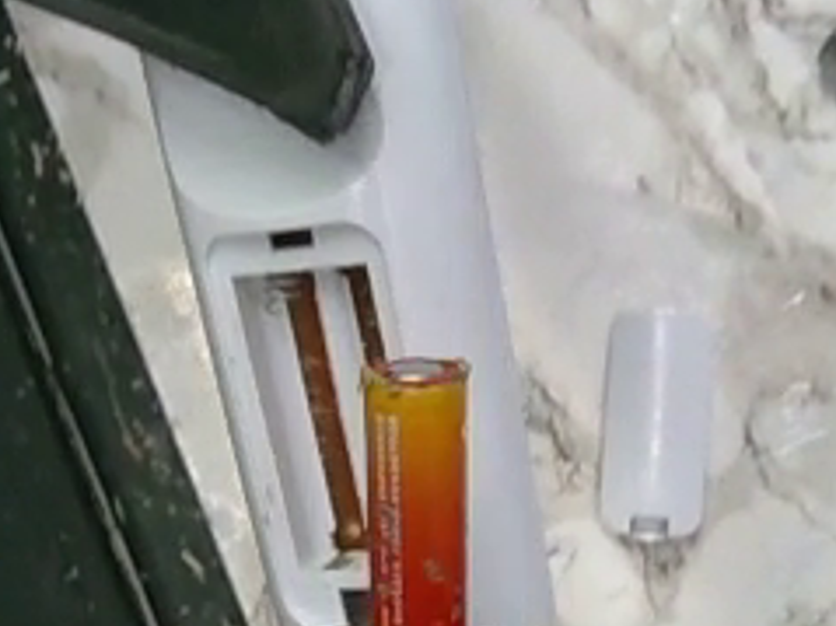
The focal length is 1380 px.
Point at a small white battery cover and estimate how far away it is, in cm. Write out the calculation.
Pixel: (662, 354)
Opposite edges: (648, 541), (665, 310)
Size in the image = sqrt((665 - 648)^2 + (541 - 310)^2) = 232 px
True size: about 6.3 cm
Distance = focal length * true size / size in the image = 1380 * 6.3 / 232 = 37.5 cm
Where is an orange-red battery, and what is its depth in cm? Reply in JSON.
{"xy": [414, 396], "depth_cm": 13.3}
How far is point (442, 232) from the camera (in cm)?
18.1
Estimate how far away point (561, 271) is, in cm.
37.9
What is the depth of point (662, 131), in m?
0.377
